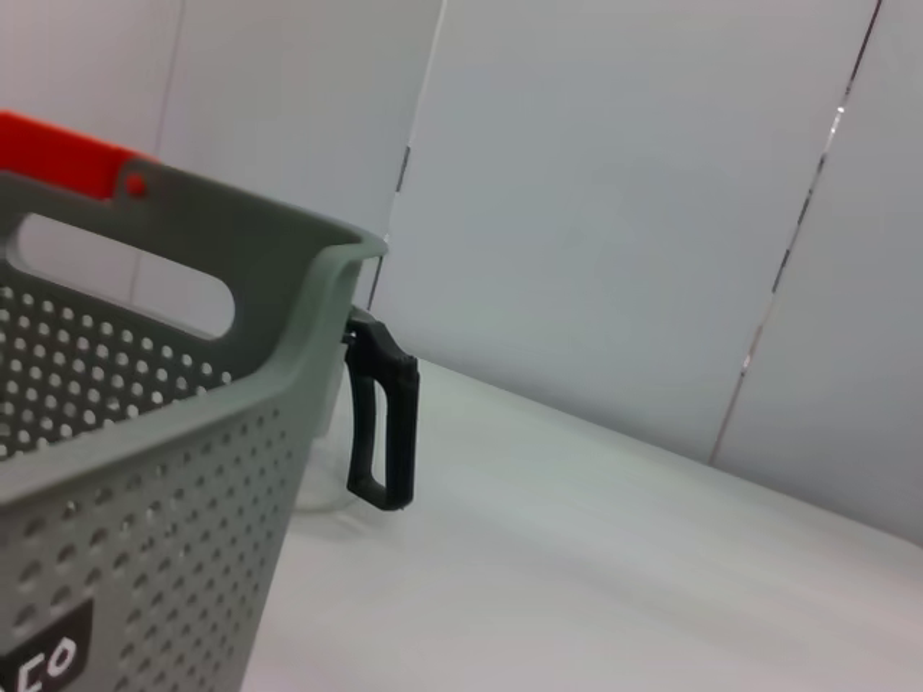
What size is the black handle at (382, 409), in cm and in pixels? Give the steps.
Real span ≈ 11.0 cm
Edge pixels: (381, 323), (385, 509)
Span in the image = √((385 - 381)² + (509 - 323)²) = 186 px
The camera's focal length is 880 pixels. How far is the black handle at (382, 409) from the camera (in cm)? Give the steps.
Distance = focal length · real span / span in the image = 880 · 11.0 / 186 = 52.0 cm
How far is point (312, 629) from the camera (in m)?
0.417
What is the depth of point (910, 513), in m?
0.827
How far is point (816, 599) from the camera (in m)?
0.614
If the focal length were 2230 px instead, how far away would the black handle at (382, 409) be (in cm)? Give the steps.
Distance = focal length · real span / span in the image = 2230 · 11.0 / 186 = 131.9 cm
